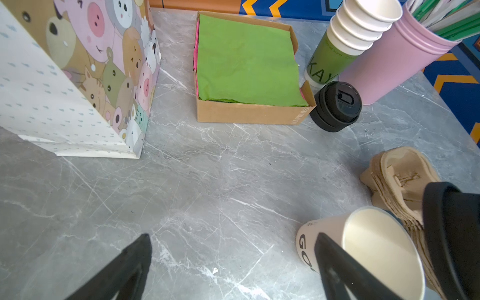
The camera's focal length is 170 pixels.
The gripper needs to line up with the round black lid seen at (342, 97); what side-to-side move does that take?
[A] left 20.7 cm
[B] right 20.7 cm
B
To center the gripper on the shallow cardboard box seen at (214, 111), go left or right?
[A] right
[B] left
B
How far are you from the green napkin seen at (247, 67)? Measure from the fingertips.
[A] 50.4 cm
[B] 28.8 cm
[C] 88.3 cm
B
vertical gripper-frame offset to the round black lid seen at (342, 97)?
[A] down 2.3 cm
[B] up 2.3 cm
B
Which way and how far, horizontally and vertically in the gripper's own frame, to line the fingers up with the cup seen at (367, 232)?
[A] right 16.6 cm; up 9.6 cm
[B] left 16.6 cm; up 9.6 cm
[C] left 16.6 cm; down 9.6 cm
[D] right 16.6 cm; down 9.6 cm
D
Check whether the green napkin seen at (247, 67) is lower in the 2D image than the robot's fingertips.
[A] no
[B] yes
A
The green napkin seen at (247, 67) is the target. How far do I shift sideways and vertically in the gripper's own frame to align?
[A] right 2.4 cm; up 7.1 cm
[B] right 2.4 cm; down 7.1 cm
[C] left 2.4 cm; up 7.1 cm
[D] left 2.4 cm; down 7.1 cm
A
